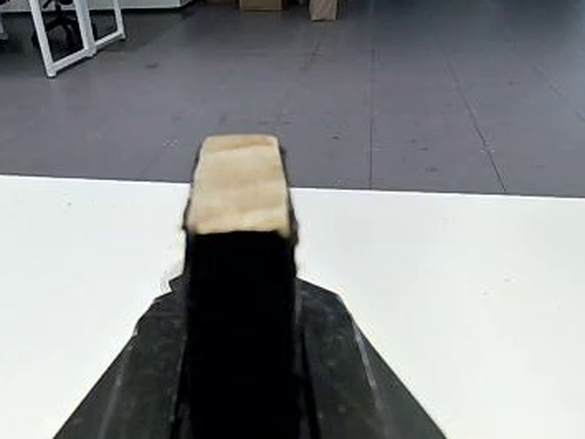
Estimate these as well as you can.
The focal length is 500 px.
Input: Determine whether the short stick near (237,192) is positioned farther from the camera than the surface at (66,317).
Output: no
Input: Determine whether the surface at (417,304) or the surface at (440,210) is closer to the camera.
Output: the surface at (417,304)
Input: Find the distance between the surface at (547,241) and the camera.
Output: 35.8 centimeters
